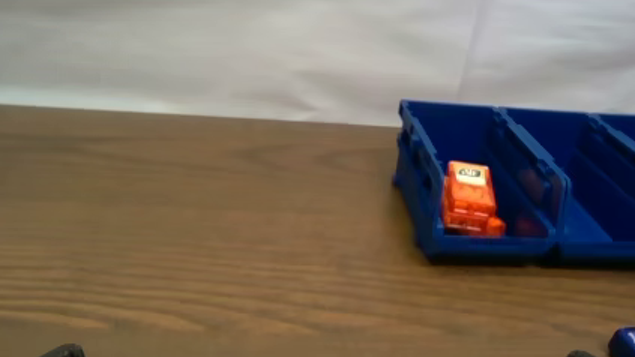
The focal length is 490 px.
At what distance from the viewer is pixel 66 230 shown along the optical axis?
39.4 centimetres

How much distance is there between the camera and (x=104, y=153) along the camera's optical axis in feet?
1.666

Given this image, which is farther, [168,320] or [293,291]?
[293,291]

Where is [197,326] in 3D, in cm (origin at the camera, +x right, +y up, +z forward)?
(-7.9, -9.8, 31.7)

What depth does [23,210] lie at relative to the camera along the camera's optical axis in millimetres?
412

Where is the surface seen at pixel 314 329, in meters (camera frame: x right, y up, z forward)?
(-0.002, -0.102, 0.324)

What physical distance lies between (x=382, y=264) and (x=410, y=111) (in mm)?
150

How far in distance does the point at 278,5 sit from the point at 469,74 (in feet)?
0.797

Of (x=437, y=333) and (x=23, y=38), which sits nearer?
(x=437, y=333)

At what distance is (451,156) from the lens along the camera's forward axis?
50.8 centimetres

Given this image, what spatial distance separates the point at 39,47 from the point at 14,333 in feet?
1.278

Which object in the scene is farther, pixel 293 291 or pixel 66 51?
pixel 66 51

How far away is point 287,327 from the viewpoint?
32.3 cm

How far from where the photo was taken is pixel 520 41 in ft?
1.909

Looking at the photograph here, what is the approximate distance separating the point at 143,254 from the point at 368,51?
35.3 cm

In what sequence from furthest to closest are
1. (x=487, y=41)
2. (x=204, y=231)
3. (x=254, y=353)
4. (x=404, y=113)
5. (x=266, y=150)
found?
(x=487, y=41) → (x=266, y=150) → (x=404, y=113) → (x=204, y=231) → (x=254, y=353)

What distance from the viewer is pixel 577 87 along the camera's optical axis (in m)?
0.615

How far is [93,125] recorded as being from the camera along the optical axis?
0.567 m

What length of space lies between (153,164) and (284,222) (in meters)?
0.164

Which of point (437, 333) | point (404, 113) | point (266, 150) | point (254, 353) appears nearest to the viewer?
point (254, 353)

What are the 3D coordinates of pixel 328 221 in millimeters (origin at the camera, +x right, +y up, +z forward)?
(9, -39, 436)

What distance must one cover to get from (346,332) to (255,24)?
14.87 inches

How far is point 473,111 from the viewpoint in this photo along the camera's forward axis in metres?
0.487
